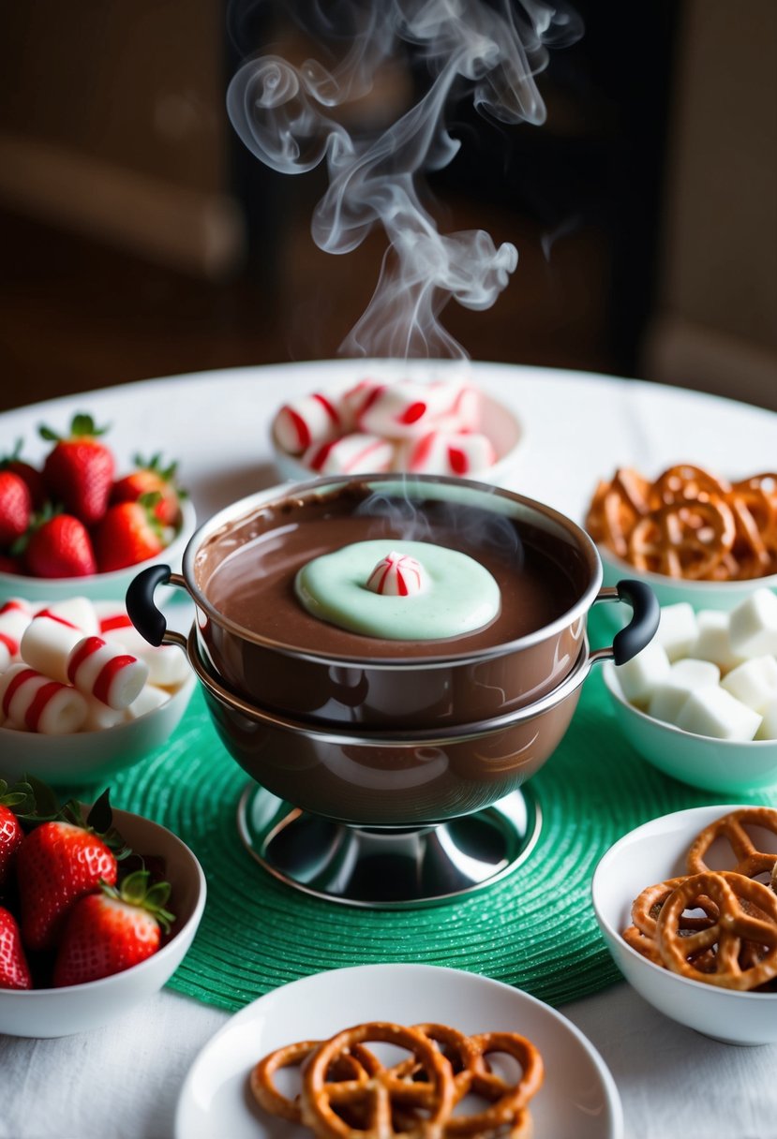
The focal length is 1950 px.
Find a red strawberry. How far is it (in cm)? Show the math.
Position in the image: (58, 876)
Endpoints: (25, 944), (82, 826)
Apparent size = √((82 - 25)² + (944 - 826)²) = 131 px
Actual size ≈ 5.1 cm
Distance from the camera = focal length × actual size / apparent size = 1950 × 5.1 / 131 = 75.9 cm
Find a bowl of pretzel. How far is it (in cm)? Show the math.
Position in the image: (698, 917)
Endpoints: (673, 815), (728, 1042)
Apparent size = √((728 - 673)² + (1042 - 815)²) = 234 px
Actual size ≈ 9.2 cm
Distance from the camera = focal length × actual size / apparent size = 1950 × 9.2 / 234 = 76.7 cm
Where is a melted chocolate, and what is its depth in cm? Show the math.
Position in the image: (355, 516)
Endpoints: (195, 568), (585, 570)
Apparent size = √((585 - 195)² + (570 - 568)²) = 390 px
Actual size ≈ 17.6 cm
Distance from the camera = focal length × actual size / apparent size = 1950 × 17.6 / 390 = 88.0 cm
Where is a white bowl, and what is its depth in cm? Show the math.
Position in the image: (491, 427)
Endpoints: (276, 465), (523, 436)
Apparent size = √((523 - 276)² + (465 - 436)²) = 249 px
Actual size ≈ 14.9 cm
Distance from the camera = focal length × actual size / apparent size = 1950 × 14.9 / 249 = 116.7 cm
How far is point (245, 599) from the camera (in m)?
0.850
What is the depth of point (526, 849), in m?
0.877
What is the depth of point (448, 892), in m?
0.849
